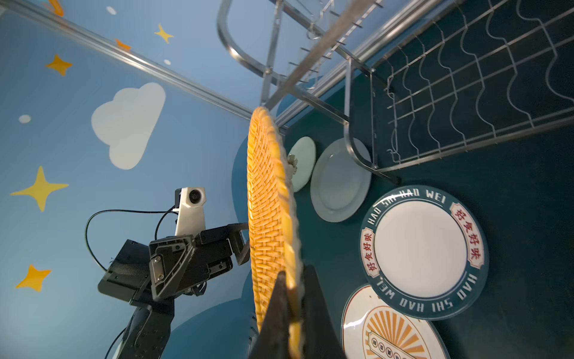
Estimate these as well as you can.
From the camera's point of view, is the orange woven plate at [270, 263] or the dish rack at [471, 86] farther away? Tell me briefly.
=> The dish rack is further away.
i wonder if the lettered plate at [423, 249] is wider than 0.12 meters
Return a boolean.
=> True
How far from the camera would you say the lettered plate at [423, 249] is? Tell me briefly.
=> Approximately 0.340 meters.
